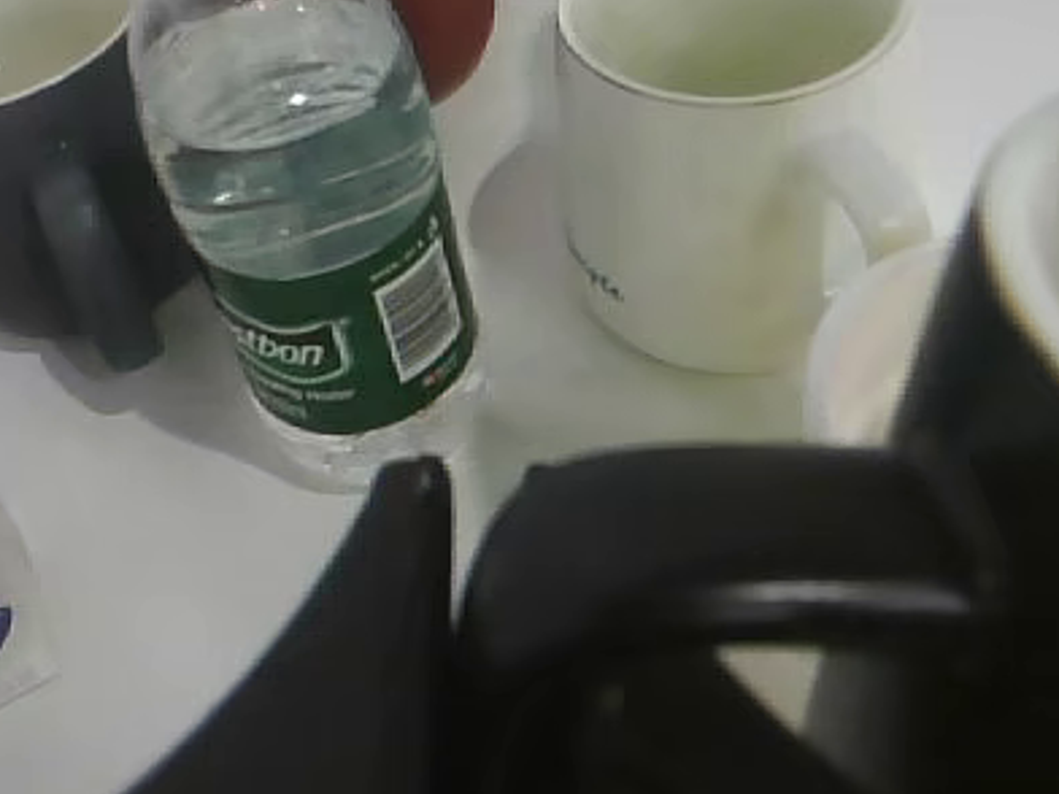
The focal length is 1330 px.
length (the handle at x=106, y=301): 5.5 cm.
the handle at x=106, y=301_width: 1.6 cm.
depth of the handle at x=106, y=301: 32.6 cm.
